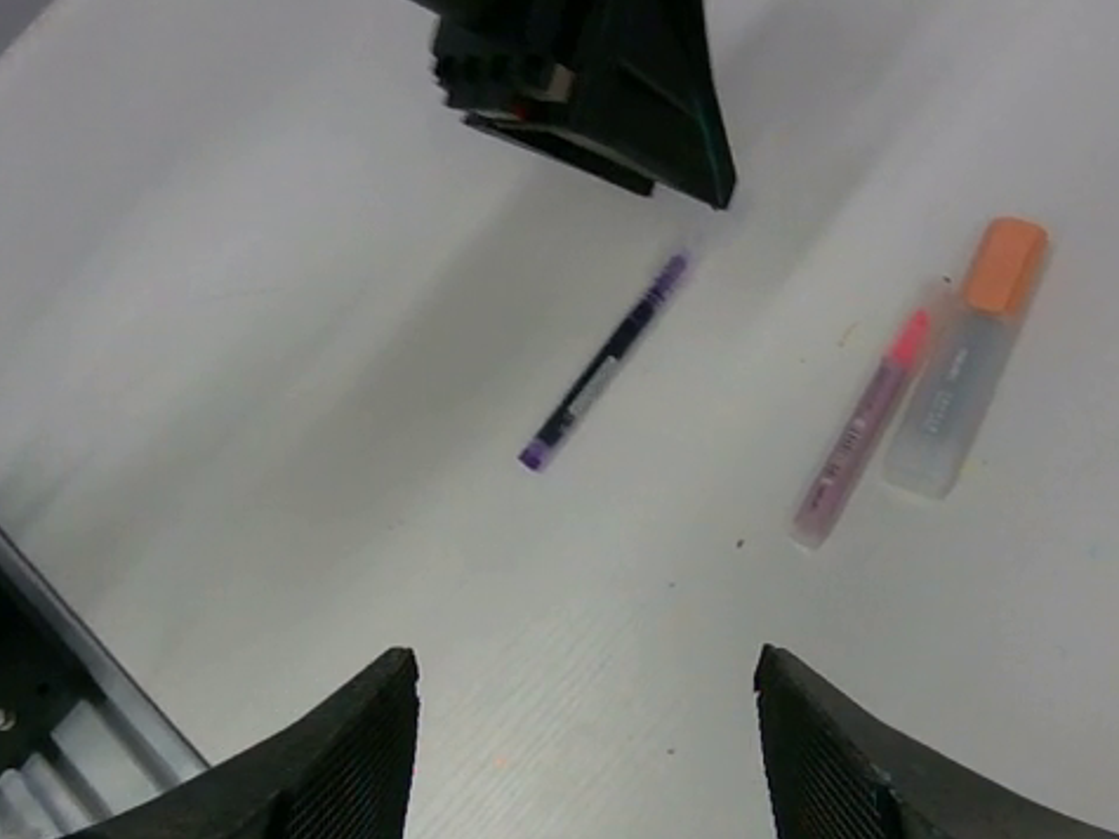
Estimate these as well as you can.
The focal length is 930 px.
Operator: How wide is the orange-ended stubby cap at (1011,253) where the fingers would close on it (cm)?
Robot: 2.4cm
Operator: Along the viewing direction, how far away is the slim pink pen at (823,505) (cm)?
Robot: 34.3cm
